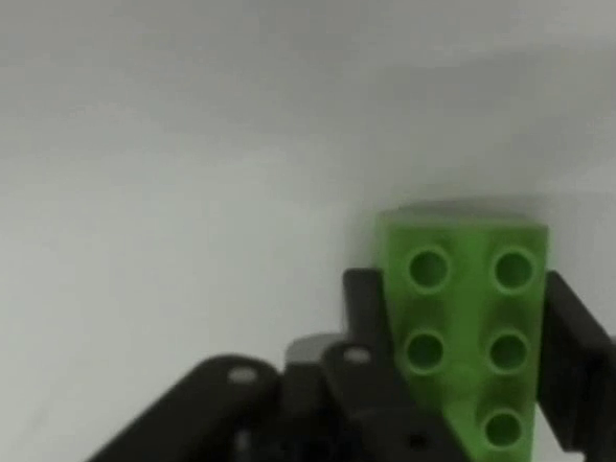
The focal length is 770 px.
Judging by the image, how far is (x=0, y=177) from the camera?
17.1cm

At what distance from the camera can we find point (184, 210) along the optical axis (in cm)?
17.7

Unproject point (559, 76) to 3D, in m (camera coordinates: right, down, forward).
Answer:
(0.058, -0.036, 0.181)

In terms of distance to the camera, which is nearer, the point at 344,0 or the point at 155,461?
the point at 155,461

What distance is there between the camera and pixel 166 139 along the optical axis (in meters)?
0.174

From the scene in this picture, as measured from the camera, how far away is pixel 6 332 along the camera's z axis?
0.578 ft

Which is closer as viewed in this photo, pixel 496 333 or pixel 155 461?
pixel 155 461

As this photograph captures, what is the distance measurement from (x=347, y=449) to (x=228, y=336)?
0.283 ft

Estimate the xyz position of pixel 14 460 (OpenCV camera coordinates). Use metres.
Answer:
(-0.070, 0.055, 0.181)

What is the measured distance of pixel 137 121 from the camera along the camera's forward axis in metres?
0.173

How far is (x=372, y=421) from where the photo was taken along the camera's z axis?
98 mm

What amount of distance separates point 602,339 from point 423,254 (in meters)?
0.038

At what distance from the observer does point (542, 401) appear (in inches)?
6.36

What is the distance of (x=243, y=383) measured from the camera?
0.379 feet

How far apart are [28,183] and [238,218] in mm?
47

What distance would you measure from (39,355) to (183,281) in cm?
3.8

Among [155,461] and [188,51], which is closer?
[155,461]

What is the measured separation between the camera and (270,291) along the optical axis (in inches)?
7.14

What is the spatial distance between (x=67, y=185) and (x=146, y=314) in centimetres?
3.4

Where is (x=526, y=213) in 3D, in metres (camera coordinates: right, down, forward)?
(0.053, -0.004, 0.185)
